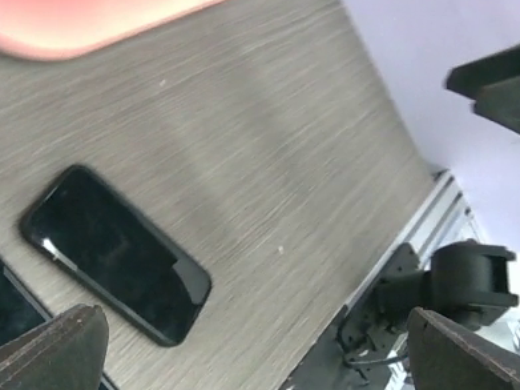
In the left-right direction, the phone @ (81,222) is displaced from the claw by 13.0 cm to the left.
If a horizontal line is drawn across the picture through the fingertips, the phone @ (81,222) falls above it.
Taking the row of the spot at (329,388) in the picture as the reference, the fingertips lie above it.
